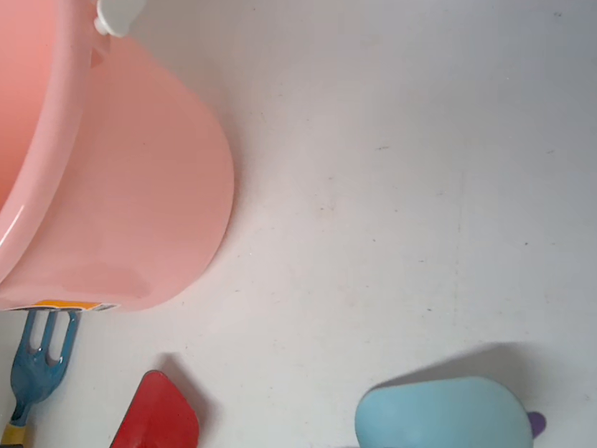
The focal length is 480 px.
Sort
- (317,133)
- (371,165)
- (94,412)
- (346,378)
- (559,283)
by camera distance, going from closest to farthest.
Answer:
1. (559,283)
2. (346,378)
3. (371,165)
4. (317,133)
5. (94,412)

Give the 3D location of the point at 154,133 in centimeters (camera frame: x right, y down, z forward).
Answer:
(-8.2, -4.8, 26.3)

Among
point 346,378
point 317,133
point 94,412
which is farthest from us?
point 94,412

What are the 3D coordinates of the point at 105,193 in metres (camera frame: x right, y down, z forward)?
(-0.100, -0.015, 0.235)

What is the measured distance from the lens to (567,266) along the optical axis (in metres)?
0.267

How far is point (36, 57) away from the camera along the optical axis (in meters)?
0.306

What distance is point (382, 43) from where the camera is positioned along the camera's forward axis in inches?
13.22

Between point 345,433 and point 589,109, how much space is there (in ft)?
0.692

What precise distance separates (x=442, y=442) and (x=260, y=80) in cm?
25.6

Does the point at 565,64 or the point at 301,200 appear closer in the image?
the point at 565,64

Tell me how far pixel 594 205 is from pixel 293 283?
6.63 inches

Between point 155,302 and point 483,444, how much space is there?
215mm

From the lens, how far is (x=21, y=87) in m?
0.324

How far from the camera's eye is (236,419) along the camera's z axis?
325 mm

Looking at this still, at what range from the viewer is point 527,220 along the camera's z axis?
0.278 metres

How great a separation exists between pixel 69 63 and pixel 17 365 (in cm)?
34.0

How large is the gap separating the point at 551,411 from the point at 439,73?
184mm

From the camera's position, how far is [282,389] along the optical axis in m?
0.316

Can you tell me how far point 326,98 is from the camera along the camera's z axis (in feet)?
1.133

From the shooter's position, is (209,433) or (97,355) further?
(97,355)

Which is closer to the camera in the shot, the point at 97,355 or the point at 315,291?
the point at 315,291

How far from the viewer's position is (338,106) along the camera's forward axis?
34.0 cm

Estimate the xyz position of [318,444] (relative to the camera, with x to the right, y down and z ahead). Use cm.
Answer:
(1.0, 12.3, 30.0)
